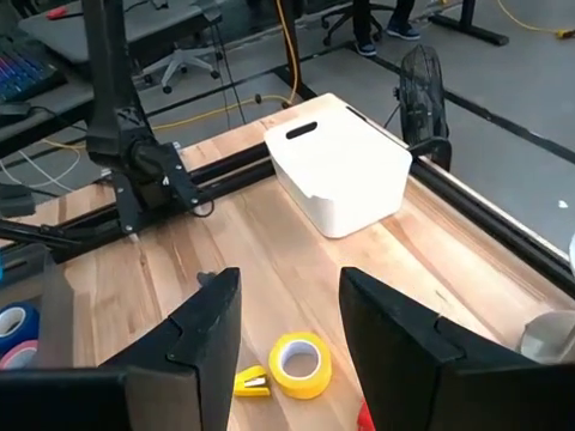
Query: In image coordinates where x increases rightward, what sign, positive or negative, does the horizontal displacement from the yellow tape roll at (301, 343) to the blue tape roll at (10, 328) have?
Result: Negative.
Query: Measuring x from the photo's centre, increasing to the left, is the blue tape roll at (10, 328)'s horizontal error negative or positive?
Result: Positive.
